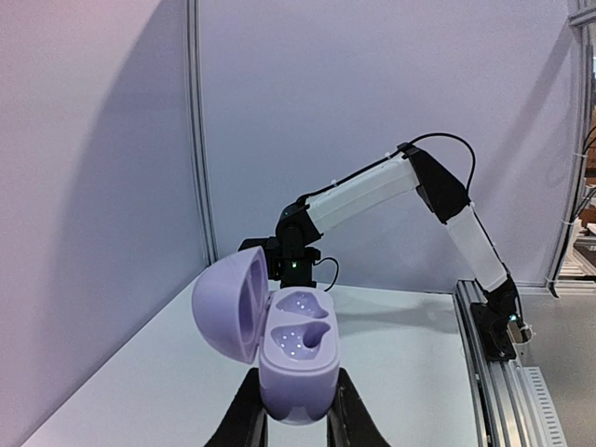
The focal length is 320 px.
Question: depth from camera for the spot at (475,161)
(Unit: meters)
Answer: 0.671

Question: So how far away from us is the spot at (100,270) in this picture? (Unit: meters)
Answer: 0.546

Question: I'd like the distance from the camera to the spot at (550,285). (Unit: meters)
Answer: 0.690

